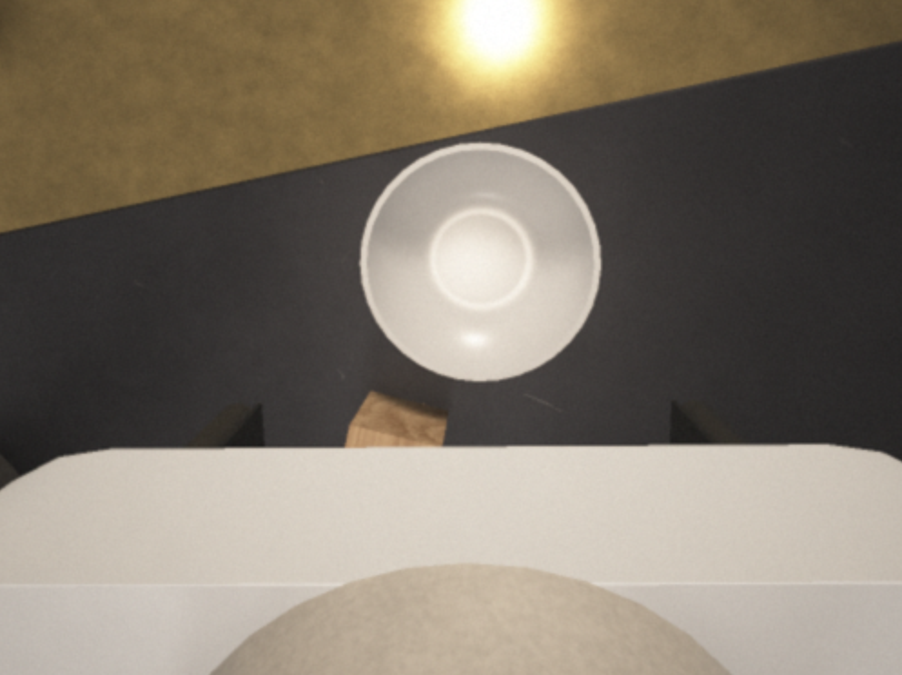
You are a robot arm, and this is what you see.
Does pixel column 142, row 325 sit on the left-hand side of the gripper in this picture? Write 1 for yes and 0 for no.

1

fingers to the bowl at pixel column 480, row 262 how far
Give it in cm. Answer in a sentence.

The bowl at pixel column 480, row 262 lies roughly 14.9 cm from the fingertips.

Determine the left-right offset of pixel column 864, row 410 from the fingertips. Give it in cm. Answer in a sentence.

To be in line with pixel column 864, row 410, the fingertips should slide 21.1 cm right.

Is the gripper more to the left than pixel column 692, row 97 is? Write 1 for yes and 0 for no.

1

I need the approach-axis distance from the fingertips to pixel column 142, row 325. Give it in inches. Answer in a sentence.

Ignoring sideways offset, pixel column 142, row 325 is ahead of the fingertips along the approach axis by 6.3 in.

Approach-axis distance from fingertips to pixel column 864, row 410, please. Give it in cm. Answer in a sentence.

Looking down the gripper's axis, the fingertips are behind pixel column 864, row 410 by 13.9 cm.

